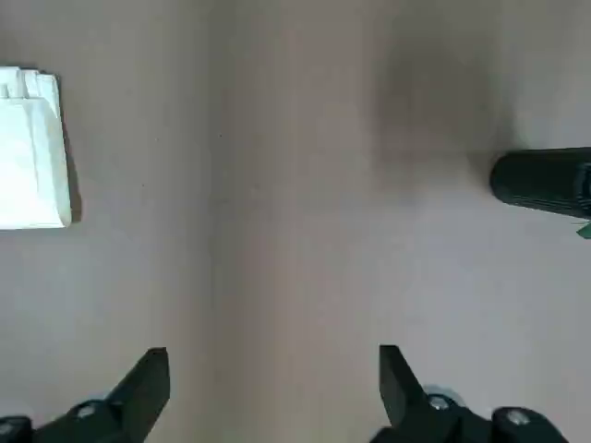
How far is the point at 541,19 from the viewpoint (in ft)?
1.894

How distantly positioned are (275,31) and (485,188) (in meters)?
0.440

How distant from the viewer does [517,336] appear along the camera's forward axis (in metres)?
0.659

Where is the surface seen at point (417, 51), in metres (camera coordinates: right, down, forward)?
(0.197, -0.280, 0.578)

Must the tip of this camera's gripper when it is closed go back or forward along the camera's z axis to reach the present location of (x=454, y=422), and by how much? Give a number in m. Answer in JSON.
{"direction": "back", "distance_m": 0.066}

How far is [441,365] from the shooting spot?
66.3 centimetres

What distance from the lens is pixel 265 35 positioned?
569 millimetres

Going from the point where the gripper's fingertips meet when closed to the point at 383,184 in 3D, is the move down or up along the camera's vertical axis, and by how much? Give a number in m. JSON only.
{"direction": "up", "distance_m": 0.121}

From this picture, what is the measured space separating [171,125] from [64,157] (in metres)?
0.185

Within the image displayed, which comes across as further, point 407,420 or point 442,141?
point 442,141

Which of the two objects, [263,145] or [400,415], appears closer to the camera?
[400,415]

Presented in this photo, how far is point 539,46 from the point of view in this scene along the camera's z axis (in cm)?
58.3

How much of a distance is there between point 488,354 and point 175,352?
57.9 centimetres

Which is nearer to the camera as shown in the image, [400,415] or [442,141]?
[400,415]

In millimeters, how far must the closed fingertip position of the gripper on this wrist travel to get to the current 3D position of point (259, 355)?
533

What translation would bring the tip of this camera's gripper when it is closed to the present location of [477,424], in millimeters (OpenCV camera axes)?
(57, 0, -60)

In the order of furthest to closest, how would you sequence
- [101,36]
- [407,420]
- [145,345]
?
[145,345], [101,36], [407,420]

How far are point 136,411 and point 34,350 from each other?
0.696 metres

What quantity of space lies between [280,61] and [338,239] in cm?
31.1

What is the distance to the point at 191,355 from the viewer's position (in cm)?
65.0

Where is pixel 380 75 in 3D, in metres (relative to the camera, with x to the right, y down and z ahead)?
(0.138, -0.243, 0.584)

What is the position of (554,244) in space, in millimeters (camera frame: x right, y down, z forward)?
(460, 38, 633)

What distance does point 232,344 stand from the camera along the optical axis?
0.648 metres

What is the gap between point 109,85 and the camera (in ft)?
1.889

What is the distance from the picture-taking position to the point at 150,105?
1.912 feet

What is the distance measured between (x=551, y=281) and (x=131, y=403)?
0.742 m

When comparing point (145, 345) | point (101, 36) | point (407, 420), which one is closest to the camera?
point (407, 420)
